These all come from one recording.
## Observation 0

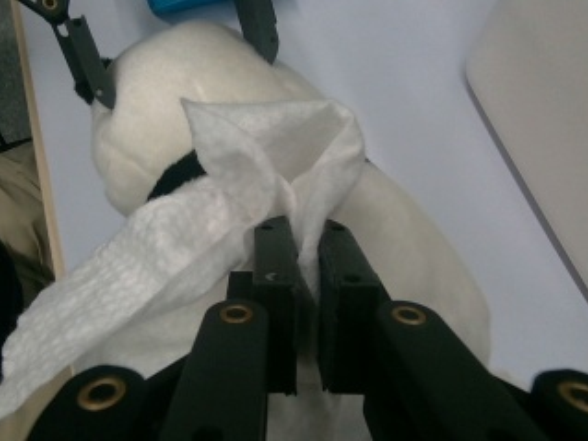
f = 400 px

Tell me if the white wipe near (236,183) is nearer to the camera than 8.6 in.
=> yes
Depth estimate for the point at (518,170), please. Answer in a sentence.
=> Measured from the camera, the point at (518,170) is 11.5 in away.
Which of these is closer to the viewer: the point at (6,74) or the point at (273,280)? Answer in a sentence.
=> Out of the point at (6,74) and the point at (273,280), closest to the camera is the point at (273,280).
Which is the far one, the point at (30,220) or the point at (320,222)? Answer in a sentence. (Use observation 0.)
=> As for the point at (30,220) and the point at (320,222), the farther away is the point at (30,220).
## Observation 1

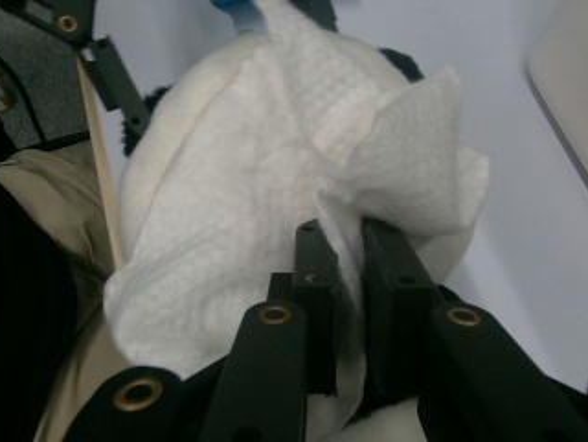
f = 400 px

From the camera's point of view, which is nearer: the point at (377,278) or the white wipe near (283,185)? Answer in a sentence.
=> In this photo, of the point at (377,278) and the white wipe near (283,185), the one closer to the camera is the point at (377,278).
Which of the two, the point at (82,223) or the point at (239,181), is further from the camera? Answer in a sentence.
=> Comparing how far the point at (82,223) and the point at (239,181) are from the camera, the farther is the point at (82,223).
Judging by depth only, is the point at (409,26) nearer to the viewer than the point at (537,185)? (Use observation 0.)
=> no
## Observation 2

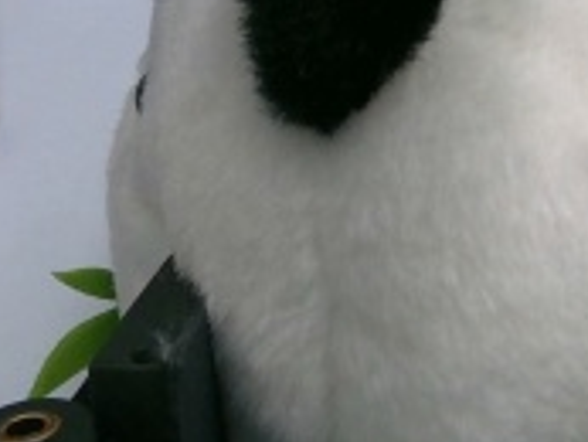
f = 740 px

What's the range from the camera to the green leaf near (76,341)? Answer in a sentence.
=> The range from the camera to the green leaf near (76,341) is 11.1 in.
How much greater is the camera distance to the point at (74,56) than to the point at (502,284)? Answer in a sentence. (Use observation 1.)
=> Relative to the point at (502,284), the point at (74,56) is further back by 39.2 in.
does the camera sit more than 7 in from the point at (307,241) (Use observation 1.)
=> no
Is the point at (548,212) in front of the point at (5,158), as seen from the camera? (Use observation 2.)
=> yes
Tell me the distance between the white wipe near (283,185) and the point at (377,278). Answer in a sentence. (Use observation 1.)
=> The distance separating the white wipe near (283,185) and the point at (377,278) is roughly 1.7 in.
